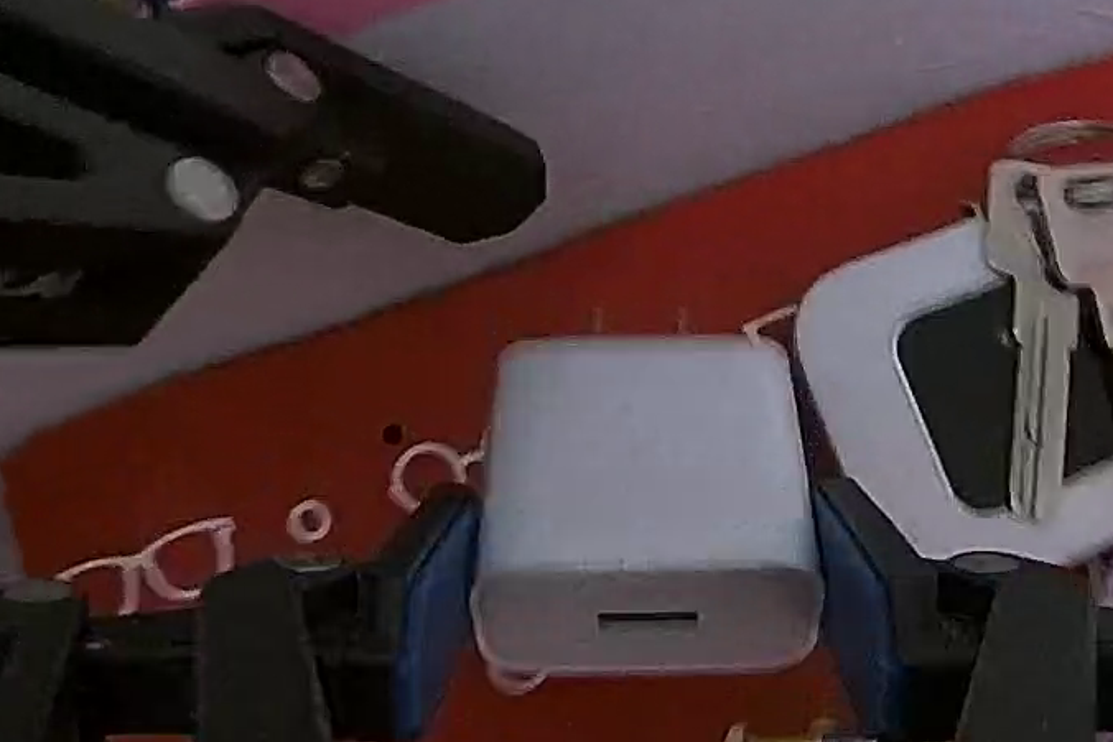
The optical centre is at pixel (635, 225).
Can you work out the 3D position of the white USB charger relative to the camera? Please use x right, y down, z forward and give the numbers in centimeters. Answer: (0.1, 2.8, 12.4)
